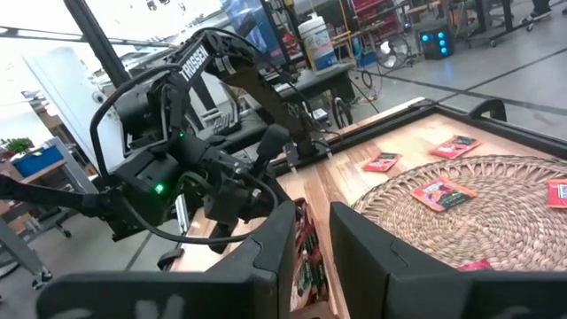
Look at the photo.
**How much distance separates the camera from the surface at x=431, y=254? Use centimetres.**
37.3 centimetres.

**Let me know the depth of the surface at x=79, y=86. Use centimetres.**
345.3 centimetres.

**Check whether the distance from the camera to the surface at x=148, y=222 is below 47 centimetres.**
Yes.

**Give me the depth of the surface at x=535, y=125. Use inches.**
81.6 inches.

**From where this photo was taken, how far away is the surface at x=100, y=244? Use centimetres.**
313.4 centimetres.

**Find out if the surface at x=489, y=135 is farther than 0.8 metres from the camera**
No.

